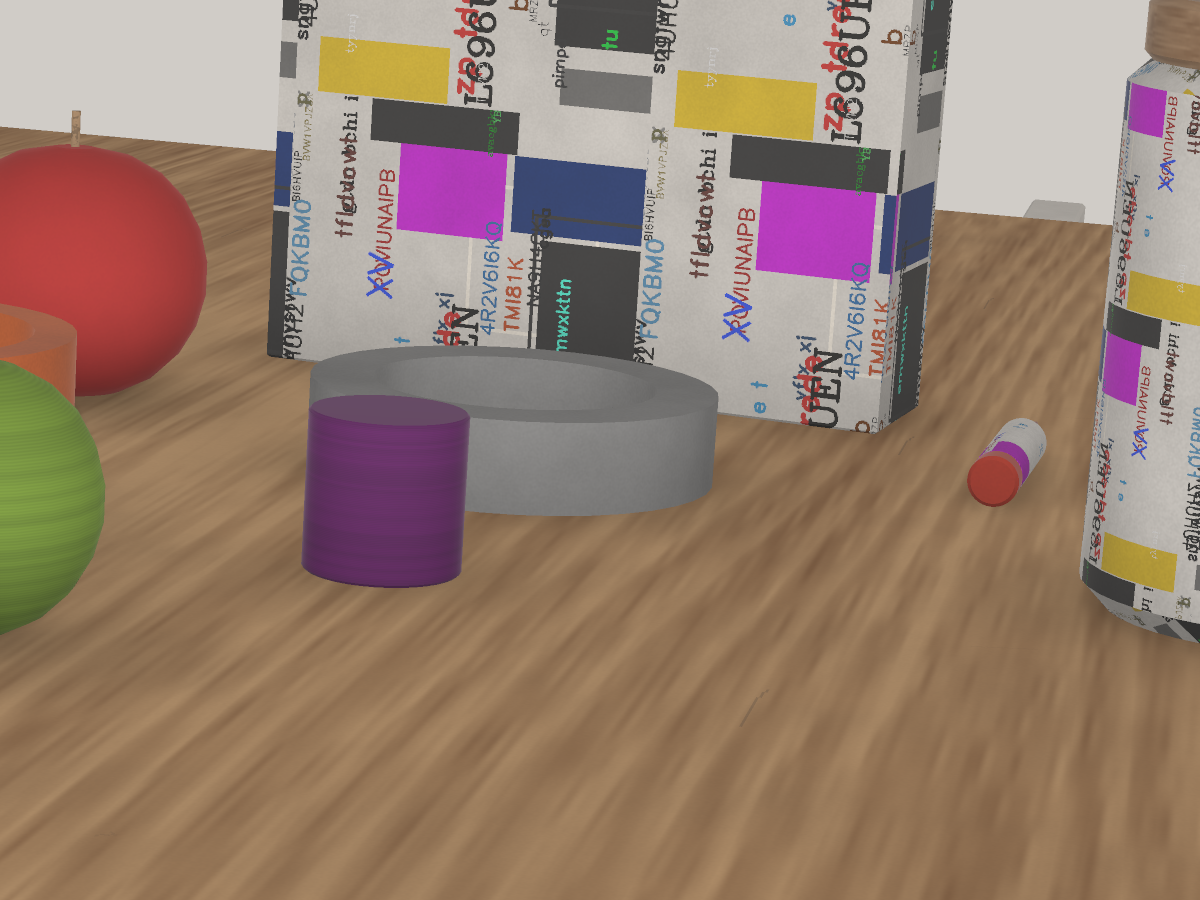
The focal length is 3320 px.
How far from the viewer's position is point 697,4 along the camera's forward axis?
970 millimetres

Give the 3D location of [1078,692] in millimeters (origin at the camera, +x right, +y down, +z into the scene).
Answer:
(101, 51, 705)

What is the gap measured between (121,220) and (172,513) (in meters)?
0.13

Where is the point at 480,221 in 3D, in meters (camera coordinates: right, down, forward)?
(-0.036, -0.069, 1.003)

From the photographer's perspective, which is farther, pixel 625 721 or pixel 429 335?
pixel 429 335

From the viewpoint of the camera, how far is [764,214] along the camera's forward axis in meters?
0.97

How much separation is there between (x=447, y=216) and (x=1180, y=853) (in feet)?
1.50

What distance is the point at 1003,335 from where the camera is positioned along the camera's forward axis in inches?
46.13

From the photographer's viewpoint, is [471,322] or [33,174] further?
[471,322]

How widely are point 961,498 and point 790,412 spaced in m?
0.10

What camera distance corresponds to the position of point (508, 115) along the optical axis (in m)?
0.99

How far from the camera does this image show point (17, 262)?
91.1 cm

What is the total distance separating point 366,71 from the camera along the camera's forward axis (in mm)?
1007

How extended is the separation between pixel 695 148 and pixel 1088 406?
16.0cm

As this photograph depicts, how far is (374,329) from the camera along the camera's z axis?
1021 millimetres

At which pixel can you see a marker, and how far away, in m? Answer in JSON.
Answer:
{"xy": [1006, 462], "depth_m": 0.881}

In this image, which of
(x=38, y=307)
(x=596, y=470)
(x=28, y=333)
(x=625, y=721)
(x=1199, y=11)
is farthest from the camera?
(x=38, y=307)

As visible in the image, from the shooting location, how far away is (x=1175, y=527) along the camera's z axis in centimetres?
74.7
